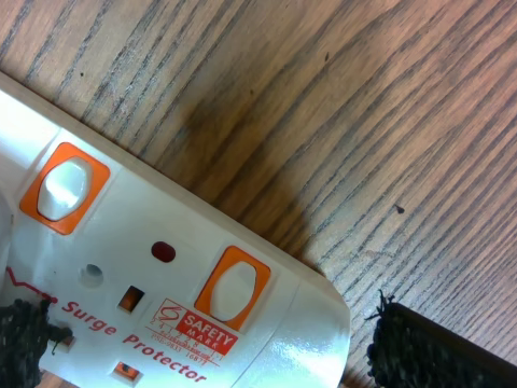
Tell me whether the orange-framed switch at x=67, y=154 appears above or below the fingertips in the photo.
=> above
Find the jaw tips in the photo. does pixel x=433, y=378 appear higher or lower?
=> lower
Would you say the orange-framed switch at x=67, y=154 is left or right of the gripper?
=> left
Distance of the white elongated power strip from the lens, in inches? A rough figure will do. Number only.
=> 4
